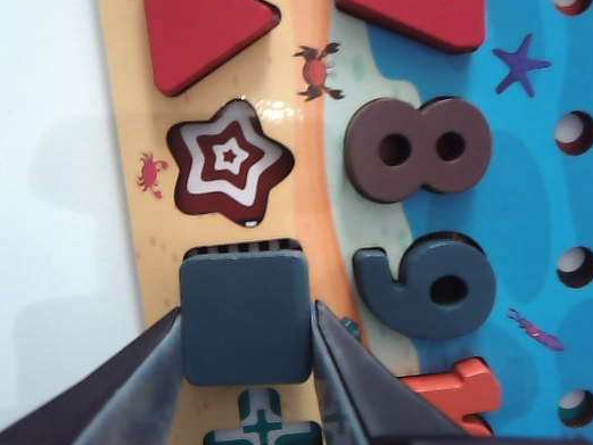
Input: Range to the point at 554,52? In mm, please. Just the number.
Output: 140
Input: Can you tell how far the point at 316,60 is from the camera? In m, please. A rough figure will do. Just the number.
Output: 0.13
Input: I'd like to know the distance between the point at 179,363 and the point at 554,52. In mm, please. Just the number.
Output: 125
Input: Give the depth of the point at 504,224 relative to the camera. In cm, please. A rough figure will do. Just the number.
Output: 15
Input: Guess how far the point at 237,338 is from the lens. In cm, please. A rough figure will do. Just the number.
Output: 12
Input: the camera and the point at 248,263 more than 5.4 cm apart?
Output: yes
